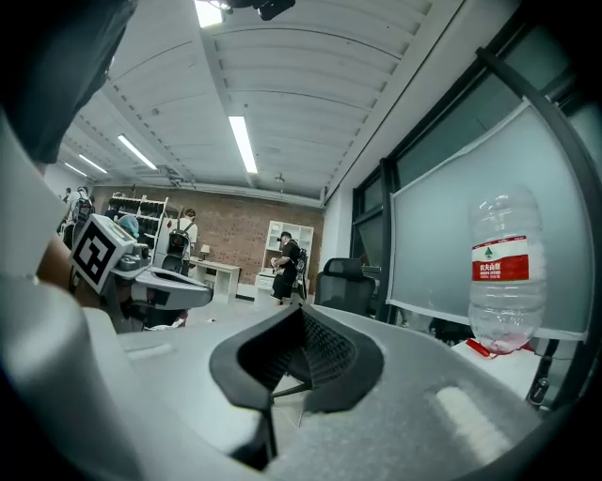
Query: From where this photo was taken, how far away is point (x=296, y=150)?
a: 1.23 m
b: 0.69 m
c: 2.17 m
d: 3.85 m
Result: c
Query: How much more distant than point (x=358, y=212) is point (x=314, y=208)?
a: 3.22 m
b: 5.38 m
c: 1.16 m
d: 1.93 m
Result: c
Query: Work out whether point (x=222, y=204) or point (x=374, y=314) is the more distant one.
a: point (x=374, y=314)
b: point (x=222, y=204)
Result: b
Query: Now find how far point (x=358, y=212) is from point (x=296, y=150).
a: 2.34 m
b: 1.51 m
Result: b
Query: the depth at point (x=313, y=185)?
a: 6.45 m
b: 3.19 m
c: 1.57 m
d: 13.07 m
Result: b
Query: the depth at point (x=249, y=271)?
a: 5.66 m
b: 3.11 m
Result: b
